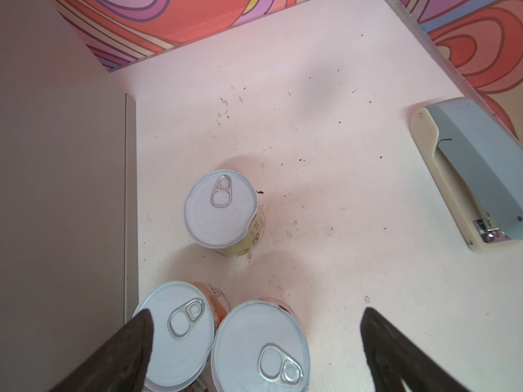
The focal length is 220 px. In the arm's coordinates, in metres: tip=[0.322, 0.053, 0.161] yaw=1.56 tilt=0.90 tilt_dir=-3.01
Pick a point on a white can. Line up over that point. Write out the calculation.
White can: at (188, 309)
Where the gripper would land: (271, 310)
Offset right in the picture: about -0.069 m
Offset up in the picture: about 0.001 m
Picture right, in the arm's axes = (cos(yaw), sin(yaw)) = (cos(1.56), sin(1.56)) = (0.011, 1.000)
Picture up, in the arm's axes = (-sin(yaw), cos(yaw)) = (-1.000, 0.011)
Move = offset right * picture right + offset up * picture up = -0.069 * (0.011, 1.000) + 0.001 * (-1.000, 0.011) = (-0.002, -0.069) m
Goal = tip + move = (0.322, 0.053) + (-0.002, -0.069) = (0.320, -0.016) m
Length of the move = sqrt((-0.002)^2 + (-0.069)^2) = 0.069 m
Lined up before the move (within 0.02 m)? 0.069 >= 0.02, so no
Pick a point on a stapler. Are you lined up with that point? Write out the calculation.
Stapler: at (506, 204)
Where the gripper would land: (271, 310)
Offset right in the picture: about 0.197 m
Offset up in the picture: about 0.073 m
Picture right, in the arm's axes = (cos(yaw), sin(yaw)) = (cos(1.56), sin(1.56)) = (0.011, 1.000)
Picture up, in the arm's axes = (-sin(yaw), cos(yaw)) = (-1.000, 0.011)
Move = offset right * picture right + offset up * picture up = 0.197 * (0.011, 1.000) + 0.073 * (-1.000, 0.011) = (-0.071, 0.198) m
Goal = tip + move = (0.322, 0.053) + (-0.071, 0.198) = (0.251, 0.251) m
Length of the move = sqrt((-0.071)^2 + 0.198^2) = 0.210 m
Lined up (within 0.02 m)? 0.210 >= 0.02, so no
